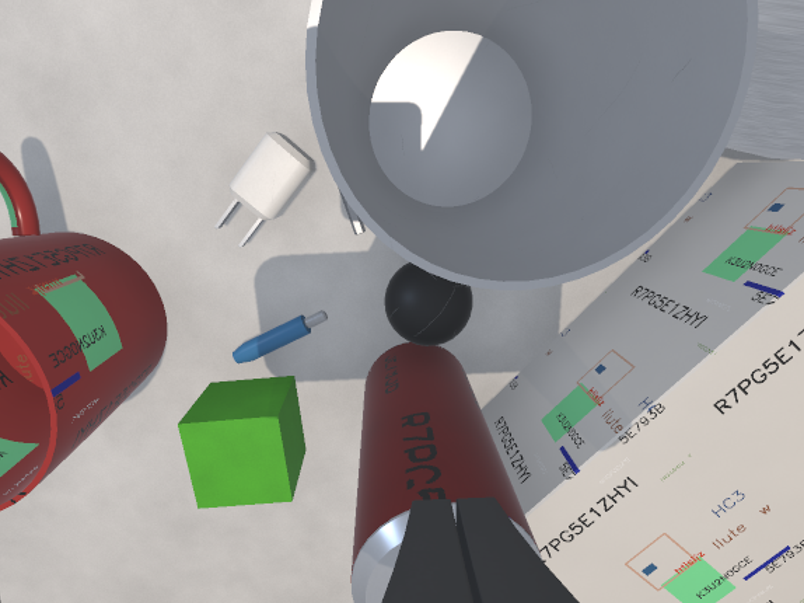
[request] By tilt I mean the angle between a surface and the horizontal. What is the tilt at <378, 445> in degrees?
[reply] 90
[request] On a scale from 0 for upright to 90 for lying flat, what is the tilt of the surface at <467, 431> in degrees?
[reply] 0
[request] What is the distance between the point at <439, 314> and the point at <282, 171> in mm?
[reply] 86
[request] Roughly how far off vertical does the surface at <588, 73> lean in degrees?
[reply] 5
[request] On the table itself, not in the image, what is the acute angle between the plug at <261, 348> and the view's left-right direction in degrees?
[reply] 26
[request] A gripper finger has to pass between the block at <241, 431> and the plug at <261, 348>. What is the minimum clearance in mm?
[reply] 11
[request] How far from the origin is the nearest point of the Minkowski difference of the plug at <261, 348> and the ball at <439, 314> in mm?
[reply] 31
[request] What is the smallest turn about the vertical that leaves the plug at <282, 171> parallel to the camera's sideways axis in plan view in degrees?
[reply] 49
